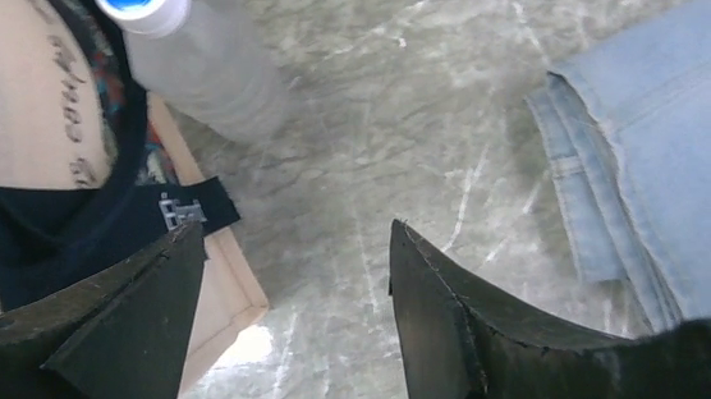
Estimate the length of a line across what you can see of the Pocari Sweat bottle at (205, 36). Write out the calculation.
Physical size ≈ 6.2 cm
Edge pixels: (133, 75), (247, 15)
Size in pixels = √((247 − 133)² + (75 − 15)²) = 129 px
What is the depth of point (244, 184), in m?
0.388
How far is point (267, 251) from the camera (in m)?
0.383
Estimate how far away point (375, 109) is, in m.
0.384
